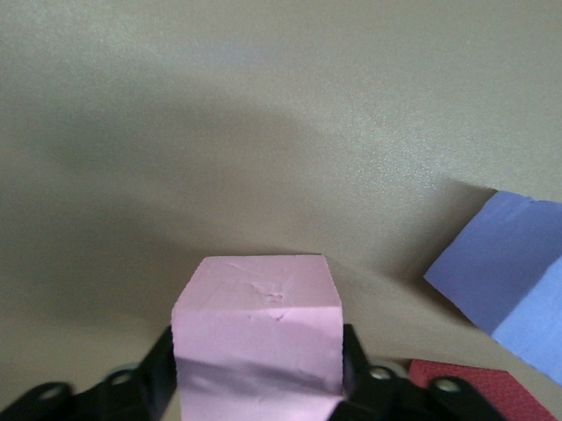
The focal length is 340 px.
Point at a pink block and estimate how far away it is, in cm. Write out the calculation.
Pixel: (258, 320)
Edge pixels: (174, 338), (342, 338)
Span in the image = 342 - 174 = 168 px
True span ≈ 6.1 cm
Depth = focal length × true span / span in the image = 340 × 6.1 / 168 = 12.3 cm
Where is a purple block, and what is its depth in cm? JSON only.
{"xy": [498, 271], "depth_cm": 14.1}
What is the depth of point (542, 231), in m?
0.135
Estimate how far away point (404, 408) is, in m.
0.101
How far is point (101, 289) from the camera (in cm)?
18.1
